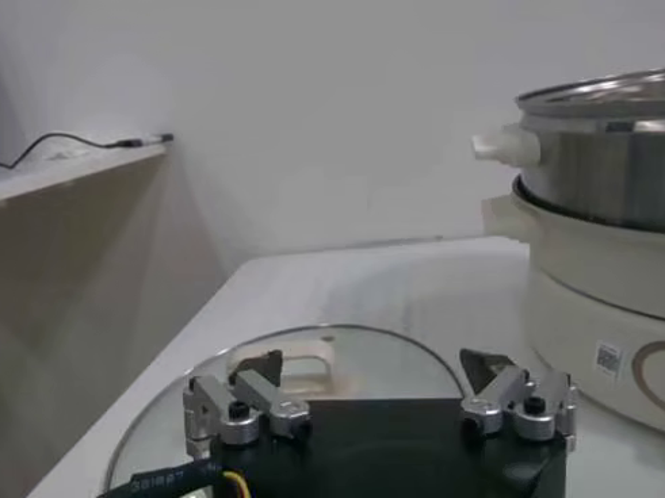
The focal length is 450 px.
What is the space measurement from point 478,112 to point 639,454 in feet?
1.593

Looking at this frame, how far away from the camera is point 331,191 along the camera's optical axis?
2.346 ft

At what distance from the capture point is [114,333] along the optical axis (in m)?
0.875

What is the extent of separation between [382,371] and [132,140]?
1.777 feet

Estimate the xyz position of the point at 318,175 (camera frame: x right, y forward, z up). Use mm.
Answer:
(-21, 710, 117)

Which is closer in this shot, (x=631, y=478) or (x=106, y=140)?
(x=631, y=478)

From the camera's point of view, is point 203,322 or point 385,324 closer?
point 385,324

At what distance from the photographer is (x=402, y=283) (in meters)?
0.579

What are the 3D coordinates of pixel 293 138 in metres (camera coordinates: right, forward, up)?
(-0.060, 0.698, 0.172)

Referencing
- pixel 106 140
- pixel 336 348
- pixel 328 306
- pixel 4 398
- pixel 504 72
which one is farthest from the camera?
pixel 4 398

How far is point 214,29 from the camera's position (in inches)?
26.15

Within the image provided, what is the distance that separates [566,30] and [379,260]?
399 mm

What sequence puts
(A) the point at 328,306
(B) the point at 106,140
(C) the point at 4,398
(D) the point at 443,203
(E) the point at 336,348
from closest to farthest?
(E) the point at 336,348
(A) the point at 328,306
(D) the point at 443,203
(B) the point at 106,140
(C) the point at 4,398

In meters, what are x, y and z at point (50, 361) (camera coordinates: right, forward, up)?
(-0.577, 0.925, -0.232)

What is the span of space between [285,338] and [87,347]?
0.608m

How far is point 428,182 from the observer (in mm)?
683

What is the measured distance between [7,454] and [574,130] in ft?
4.258

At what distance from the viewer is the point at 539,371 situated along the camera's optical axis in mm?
374

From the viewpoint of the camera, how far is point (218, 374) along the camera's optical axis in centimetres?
45.1

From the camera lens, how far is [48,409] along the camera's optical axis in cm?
97.1

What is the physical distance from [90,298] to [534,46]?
0.861 metres

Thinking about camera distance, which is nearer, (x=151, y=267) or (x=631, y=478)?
(x=631, y=478)

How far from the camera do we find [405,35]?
61.8cm
